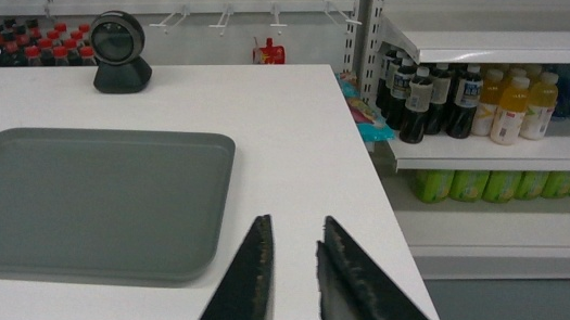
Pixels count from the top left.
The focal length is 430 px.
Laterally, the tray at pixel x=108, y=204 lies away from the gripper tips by 175 millimeters to the left.
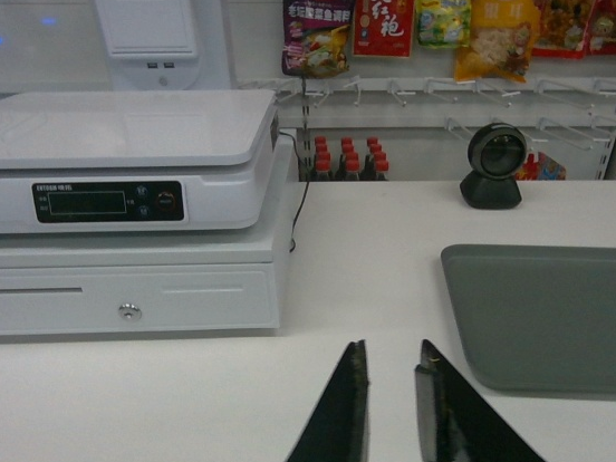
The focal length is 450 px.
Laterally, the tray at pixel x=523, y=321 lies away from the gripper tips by 186 millimeters to the right.
